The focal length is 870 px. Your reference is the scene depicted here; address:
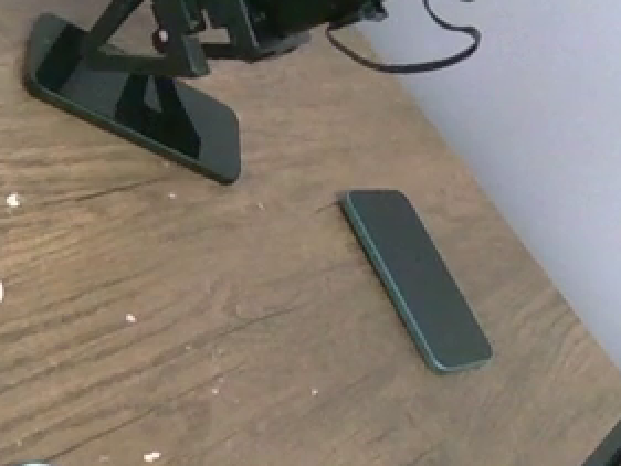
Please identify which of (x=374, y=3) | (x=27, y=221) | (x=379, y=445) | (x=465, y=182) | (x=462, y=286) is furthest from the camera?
(x=465, y=182)

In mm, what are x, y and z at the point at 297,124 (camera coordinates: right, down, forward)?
(-11, -79, 663)

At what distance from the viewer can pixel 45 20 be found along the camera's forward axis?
53.3cm

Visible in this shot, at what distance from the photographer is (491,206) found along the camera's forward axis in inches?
30.93

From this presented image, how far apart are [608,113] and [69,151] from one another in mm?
486

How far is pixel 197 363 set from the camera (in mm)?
450

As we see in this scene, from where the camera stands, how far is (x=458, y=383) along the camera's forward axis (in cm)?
59.0

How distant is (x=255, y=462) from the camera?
43.4cm

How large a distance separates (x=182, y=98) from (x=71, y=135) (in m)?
0.10

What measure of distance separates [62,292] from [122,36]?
23.3 cm

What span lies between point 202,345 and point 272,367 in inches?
1.83

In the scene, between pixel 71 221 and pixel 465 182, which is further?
pixel 465 182

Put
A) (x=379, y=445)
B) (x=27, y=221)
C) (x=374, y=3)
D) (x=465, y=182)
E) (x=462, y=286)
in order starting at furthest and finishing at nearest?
1. (x=465, y=182)
2. (x=462, y=286)
3. (x=379, y=445)
4. (x=374, y=3)
5. (x=27, y=221)

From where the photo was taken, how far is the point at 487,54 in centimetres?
82.8

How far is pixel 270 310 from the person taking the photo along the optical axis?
514mm

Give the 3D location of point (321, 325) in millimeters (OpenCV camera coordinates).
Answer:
(6, 58, 535)

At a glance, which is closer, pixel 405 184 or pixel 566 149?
pixel 405 184

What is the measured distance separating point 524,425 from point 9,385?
378 millimetres

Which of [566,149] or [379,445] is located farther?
[566,149]

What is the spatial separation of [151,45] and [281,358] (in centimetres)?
24.5

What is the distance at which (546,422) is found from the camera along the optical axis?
631mm

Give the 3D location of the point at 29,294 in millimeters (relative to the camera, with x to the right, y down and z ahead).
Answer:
(-136, 29, 408)

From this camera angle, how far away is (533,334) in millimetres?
696
